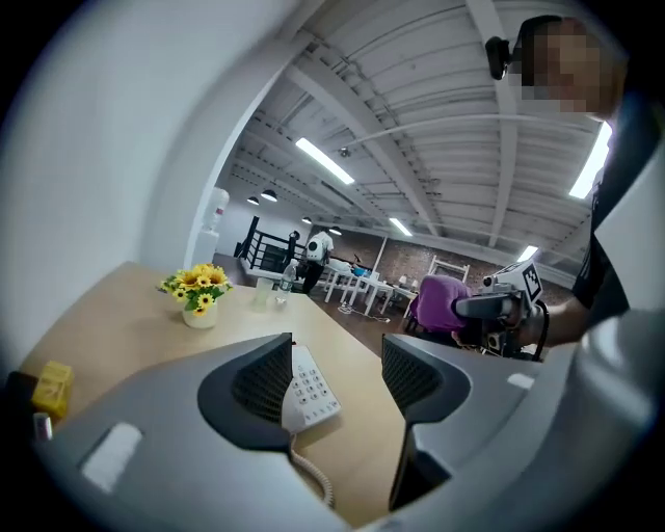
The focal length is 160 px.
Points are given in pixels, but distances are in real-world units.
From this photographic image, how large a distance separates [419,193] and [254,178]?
5087 millimetres

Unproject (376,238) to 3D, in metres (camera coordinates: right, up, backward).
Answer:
(1.463, 0.811, -5.295)

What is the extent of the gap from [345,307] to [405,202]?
3020 mm

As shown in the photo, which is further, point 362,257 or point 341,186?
point 362,257

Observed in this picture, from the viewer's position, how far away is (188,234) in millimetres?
773

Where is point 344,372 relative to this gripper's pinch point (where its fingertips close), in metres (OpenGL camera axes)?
(0.024, -0.301, -0.331)

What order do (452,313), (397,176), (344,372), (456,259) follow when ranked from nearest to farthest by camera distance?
1. (452,313)
2. (344,372)
3. (397,176)
4. (456,259)

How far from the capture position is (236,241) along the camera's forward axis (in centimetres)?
476.7

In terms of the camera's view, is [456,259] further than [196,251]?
Yes

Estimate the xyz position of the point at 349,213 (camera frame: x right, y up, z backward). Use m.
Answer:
(0.537, 1.698, -5.355)

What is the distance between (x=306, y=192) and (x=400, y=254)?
3.684 meters

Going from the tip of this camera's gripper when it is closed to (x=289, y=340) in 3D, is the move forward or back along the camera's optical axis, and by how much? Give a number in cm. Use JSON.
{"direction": "back", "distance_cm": 2.7}

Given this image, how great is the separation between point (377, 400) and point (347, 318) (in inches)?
109.84

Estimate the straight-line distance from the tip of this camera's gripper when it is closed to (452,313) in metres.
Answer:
0.166

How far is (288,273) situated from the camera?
0.791 meters

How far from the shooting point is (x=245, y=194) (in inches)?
186.48

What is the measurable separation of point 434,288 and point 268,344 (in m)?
0.213

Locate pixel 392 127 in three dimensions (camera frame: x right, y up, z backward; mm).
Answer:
(809, 1885, -1725)

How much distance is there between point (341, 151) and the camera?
196.0 cm

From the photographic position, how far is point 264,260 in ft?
11.763

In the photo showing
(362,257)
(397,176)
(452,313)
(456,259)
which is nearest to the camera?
(452,313)

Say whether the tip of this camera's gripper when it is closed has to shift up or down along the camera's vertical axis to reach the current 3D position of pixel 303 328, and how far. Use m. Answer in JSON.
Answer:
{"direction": "down", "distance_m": 0.228}

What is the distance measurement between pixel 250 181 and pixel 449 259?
22.297 feet

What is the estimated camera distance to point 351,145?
2.420m

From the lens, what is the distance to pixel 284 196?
520.1 centimetres

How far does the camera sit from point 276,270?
371.1cm

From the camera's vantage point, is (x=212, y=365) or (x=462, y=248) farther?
(x=462, y=248)
